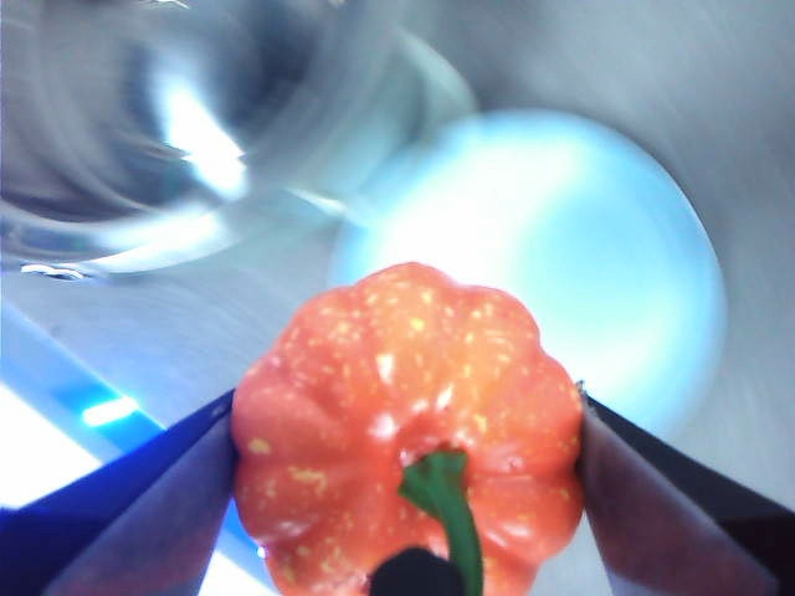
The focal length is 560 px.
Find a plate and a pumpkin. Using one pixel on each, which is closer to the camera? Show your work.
Plate: at (559, 275), depth ~ 32.2 cm
Pumpkin: at (410, 424), depth ~ 10.2 cm
Comparison: 10.2 < 32.2
Answer: pumpkin
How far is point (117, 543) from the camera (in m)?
0.081
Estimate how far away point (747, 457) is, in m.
0.324
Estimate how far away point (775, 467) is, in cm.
32.3
